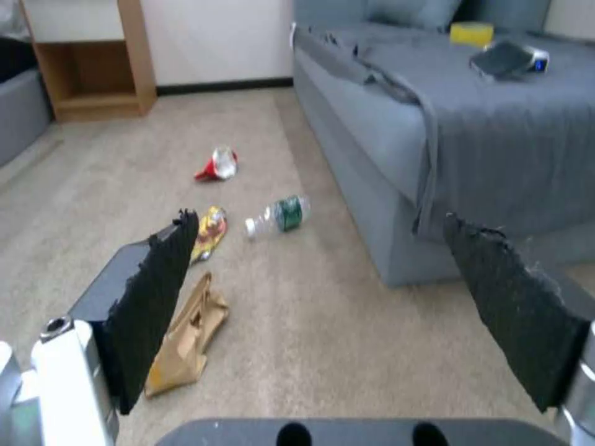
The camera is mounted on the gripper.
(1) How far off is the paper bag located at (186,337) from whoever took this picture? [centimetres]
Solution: 51.7 cm
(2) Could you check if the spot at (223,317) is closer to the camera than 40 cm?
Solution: No
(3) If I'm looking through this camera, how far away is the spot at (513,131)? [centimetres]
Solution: 47.5 cm
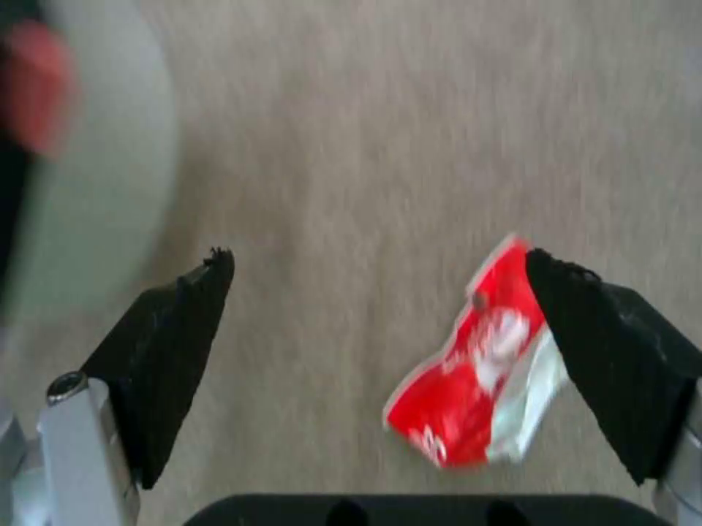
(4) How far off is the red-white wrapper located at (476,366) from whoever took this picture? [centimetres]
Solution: 24.7 cm
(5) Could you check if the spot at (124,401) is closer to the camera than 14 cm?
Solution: Yes
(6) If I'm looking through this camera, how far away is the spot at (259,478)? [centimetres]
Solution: 28.4 cm
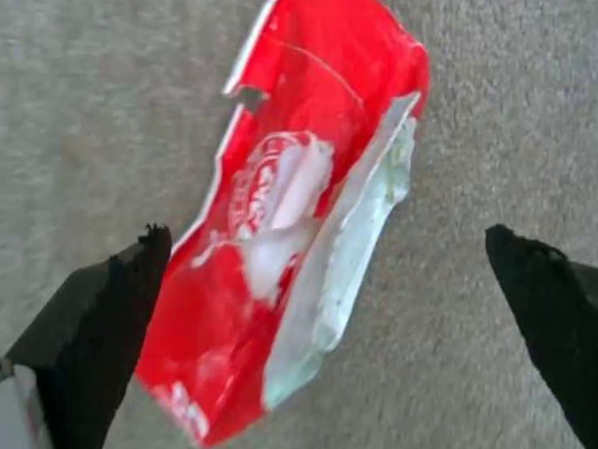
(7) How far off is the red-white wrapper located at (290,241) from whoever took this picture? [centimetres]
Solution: 13.6 cm
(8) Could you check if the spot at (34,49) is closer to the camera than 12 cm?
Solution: No
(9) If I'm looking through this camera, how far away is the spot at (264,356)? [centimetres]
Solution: 14.3 cm
